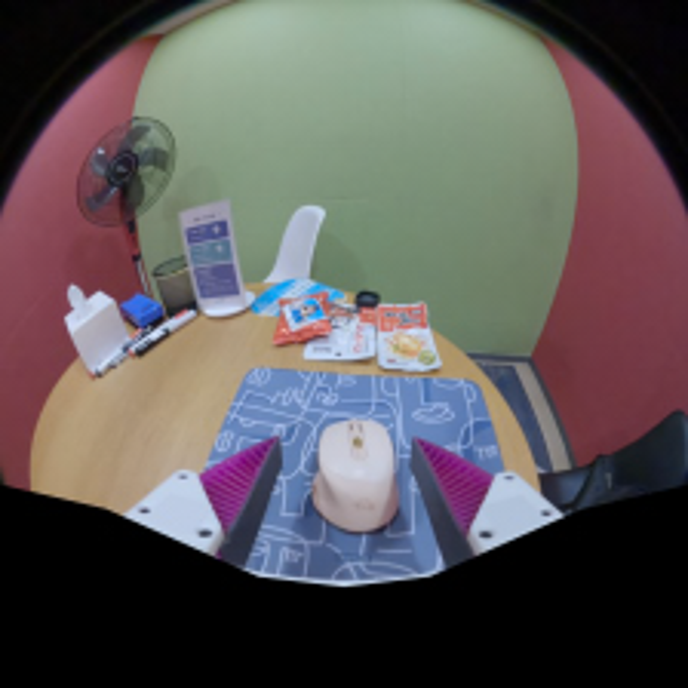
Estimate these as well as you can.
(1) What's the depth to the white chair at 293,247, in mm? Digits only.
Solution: 898
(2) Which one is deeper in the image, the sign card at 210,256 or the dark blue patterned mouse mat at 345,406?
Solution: sign card
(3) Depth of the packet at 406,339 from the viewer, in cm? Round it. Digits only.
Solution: 39
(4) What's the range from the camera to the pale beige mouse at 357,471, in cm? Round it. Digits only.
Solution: 19
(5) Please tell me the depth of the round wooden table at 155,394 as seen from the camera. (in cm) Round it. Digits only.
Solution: 30
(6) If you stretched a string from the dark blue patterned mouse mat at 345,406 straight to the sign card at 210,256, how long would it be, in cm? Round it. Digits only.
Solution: 33
